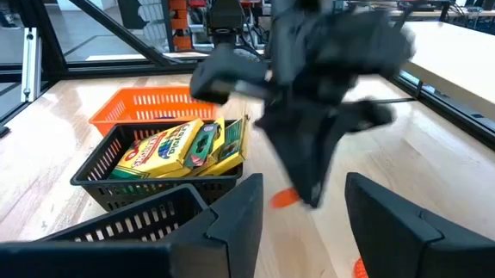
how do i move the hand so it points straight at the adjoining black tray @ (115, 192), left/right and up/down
16.3cm to the left; 8.5cm down.
